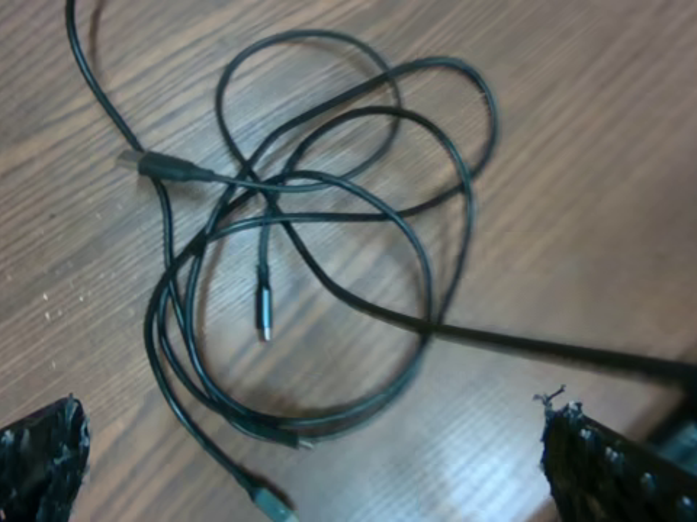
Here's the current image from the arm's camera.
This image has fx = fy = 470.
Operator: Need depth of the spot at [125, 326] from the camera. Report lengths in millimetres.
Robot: That's 260 mm.
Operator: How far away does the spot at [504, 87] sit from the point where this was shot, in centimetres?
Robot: It's 31 cm away.
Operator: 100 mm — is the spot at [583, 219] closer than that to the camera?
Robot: No
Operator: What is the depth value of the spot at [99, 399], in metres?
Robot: Depth: 0.25 m.
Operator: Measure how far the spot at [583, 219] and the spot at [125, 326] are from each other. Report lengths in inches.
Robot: About 11 in apart.
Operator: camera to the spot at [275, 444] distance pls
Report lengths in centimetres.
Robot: It's roughly 27 cm from the lens.
